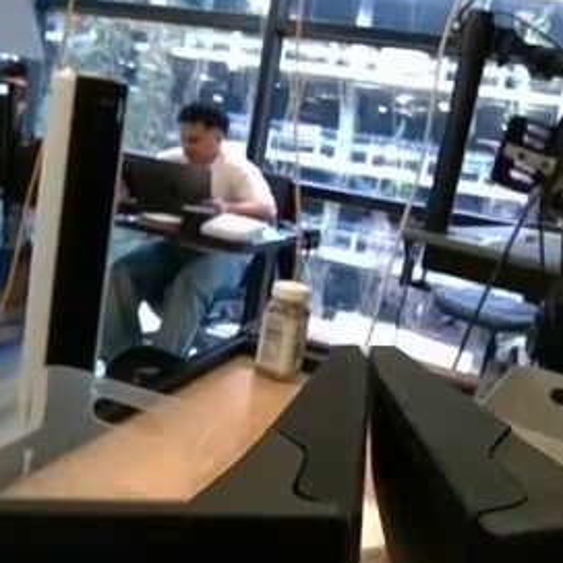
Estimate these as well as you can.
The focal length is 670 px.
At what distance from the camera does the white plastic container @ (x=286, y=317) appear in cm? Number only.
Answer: 75.5
